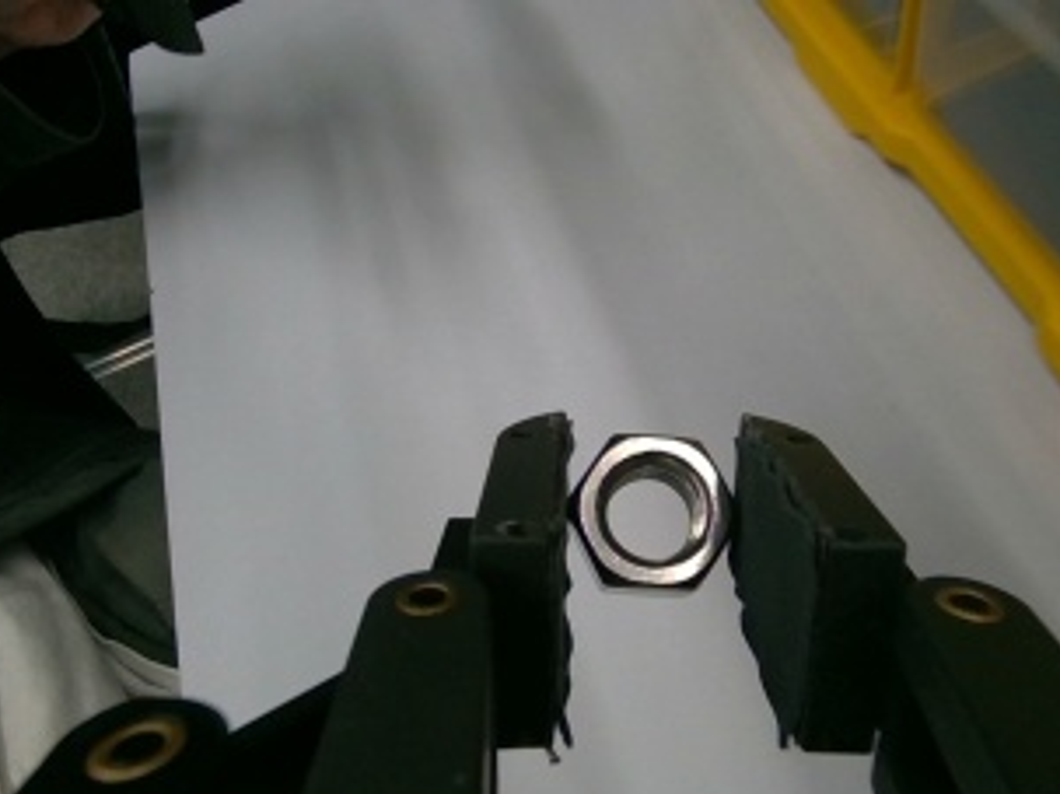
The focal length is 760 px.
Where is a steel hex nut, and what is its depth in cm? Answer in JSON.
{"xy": [641, 456], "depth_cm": 9.6}
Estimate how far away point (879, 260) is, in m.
0.27
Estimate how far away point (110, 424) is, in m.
0.49
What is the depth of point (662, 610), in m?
0.23
